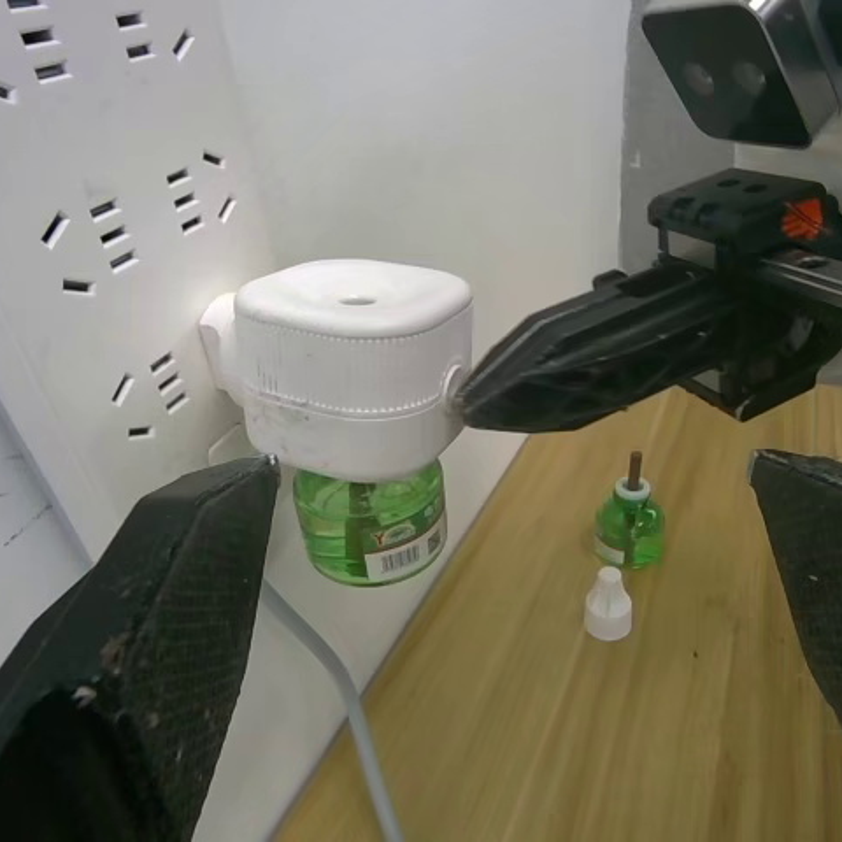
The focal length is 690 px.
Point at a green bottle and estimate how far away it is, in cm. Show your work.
Pixel: (371, 520)
Opposite edges: (303, 530), (446, 520)
Size in the image = sqrt((446 - 303)**2 + (530 - 520)**2) = 143 px
Actual size ~ 4.2 cm
Distance from the camera = focal length * actual size / size in the image = 690 * 4.2 / 143 = 20.3 cm
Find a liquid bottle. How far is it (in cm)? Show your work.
Pixel: (628, 523)
Opposite edges: (597, 511), (662, 511)
Size in the image = 662 - 597 = 65 px
Actual size ~ 3.9 cm
Distance from the camera = focal length * actual size / size in the image = 690 * 3.9 / 65 = 41.4 cm
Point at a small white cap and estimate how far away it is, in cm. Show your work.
Pixel: (606, 606)
Opposite edges: (607, 567), (607, 641)
Size in the image = 641 - 567 = 74 px
Actual size ~ 4.2 cm
Distance from the camera = focal length * actual size / size in the image = 690 * 4.2 / 74 = 39.2 cm
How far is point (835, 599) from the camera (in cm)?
8.1
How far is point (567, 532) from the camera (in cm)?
45.0
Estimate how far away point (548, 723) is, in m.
0.343
